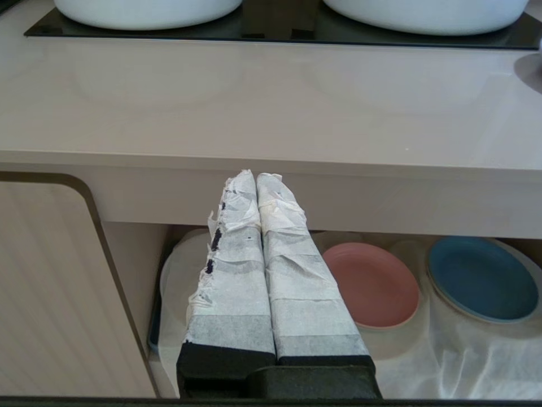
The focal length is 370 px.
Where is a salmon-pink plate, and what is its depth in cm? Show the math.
Position in the image: (375, 278)
Edges: (356, 242), (397, 326)
Apparent size = sqrt((397 - 356)**2 + (326 - 242)**2) = 93 px
Physical size ~ 18.7 cm
Depth = focal length * physical size / apparent size = 370 * 18.7 / 93 = 74.4 cm
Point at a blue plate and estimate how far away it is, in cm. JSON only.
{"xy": [481, 277], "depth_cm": 73.0}
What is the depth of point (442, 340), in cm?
65.9
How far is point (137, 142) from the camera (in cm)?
34.1
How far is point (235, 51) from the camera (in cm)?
49.8
